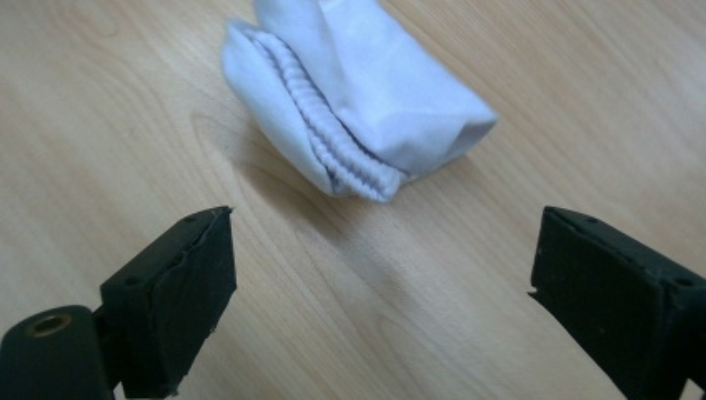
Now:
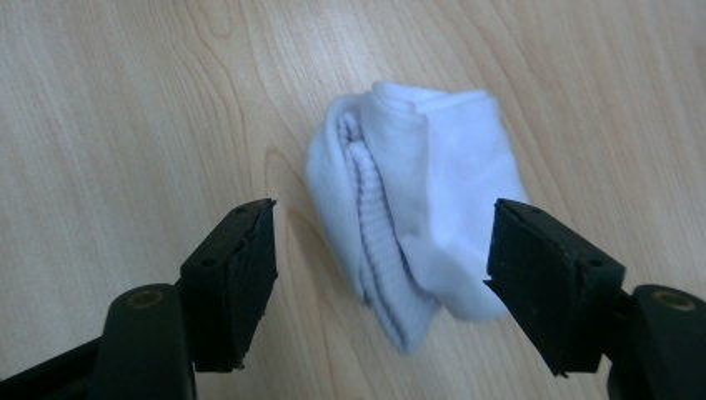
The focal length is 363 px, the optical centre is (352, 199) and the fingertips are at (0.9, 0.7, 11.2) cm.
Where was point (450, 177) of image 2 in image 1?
[363, 58]
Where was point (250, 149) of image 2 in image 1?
[175, 121]
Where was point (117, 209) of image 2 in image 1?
[52, 221]
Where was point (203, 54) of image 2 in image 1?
[97, 55]
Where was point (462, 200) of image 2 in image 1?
[384, 79]
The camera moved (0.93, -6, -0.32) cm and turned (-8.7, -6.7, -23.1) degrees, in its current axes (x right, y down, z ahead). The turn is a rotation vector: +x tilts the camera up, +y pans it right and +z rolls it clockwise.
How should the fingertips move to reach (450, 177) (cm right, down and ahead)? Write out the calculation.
Same point in image 1: (363, 58)
Lens distortion: small
Corrected for the turn = (363, 58) rotated by (8.7, 6.7, 23.1) degrees = (479, 14)
Disparity in y = 14 - 177 = -163 px
Pixels from centre = 14 - 199 = -185 px
Depth = (focal length * move down - pixels from centre * move ahead) / disparity = (363 * (-6) - (-185) * (-0.32)) / (-163) = (-2178 - 59.2) / (-163) = -2237.2 / (-163) = 13.7 cm
Right of the camera = (x - centre x) * depth / focal length = (450 - 352) * 13.7 / 363 = 3.7 cm
Down from the camera = (y - centre y) * depth / focal length = (177 - 199) * 13.7 / 363 = -0.8 cm
From the fingertips = (right, down, depth) - fingertips = (3.7, -0.8, 13.7) - (0.9, 0.7, 11.2) = (2.8, -1.5, 2.5) cm
Between the fingers? no
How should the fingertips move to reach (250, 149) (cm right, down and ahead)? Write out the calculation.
Same point in image 1: (175, 121)
Lens distortion: small
Corrected for the turn = (175, 121) rotated by (8.7, 6.7, 23.1) degrees = (271, 10)
Disparity in y = 10 - 149 = -139 px
Pixels from centre = 10 - 199 = -189 px
Depth = (focal length * move down - pixels from centre * move ahead) / disparity = (363 * (-6) - (-189) * (-0.32)) / (-139) = (-2178 - 60.48) / (-139) = -2238.48 / (-139) = 16.1 cm
Right of the camera = (x - centre x) * depth / focal length = (250 - 352) * 16.1 / 363 = -4.5 cm
Down from the camera = (y - centre y) * depth / focal length = (149 - 199) * 16.1 / 363 = -2.2 cm
From the fingertips = (right, down, depth) - fingertips = (-4.5, -2.2, 16.1) - (0.9, 0.7, 11.2) = (-5.4, -2.9, 4.9) cm
Between the fingers? no
